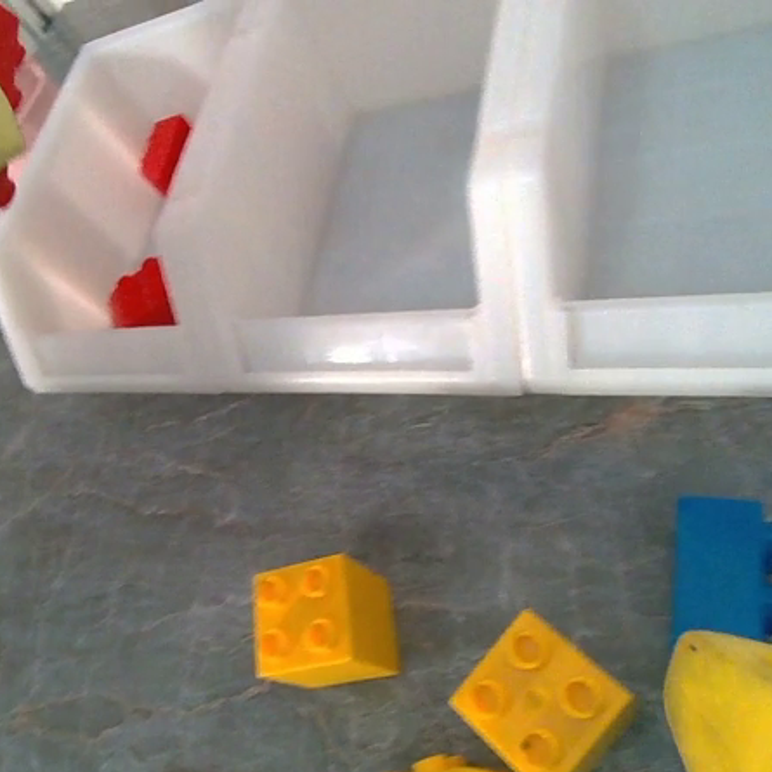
Packing a shelf left to right in the order shown in the photo, does the yellow brick @ <538, 701> go in before or after the blue brick @ <727, 547>? -> before
If I put my fingers on the right side of the yellow brick @ <538, 701>, from the camera's view, are they between the yellow brick @ <538, 701> and the blue brick @ <727, 547>? -> yes
Viewed upside down, would the yellow brick @ <538, 701> look higher in the photo than the blue brick @ <727, 547>? -> yes
If a level laser beam moves downward across the image from its top, which of the blue brick @ <727, 547> or the yellow brick @ <538, 701> does it cross first? -> the blue brick
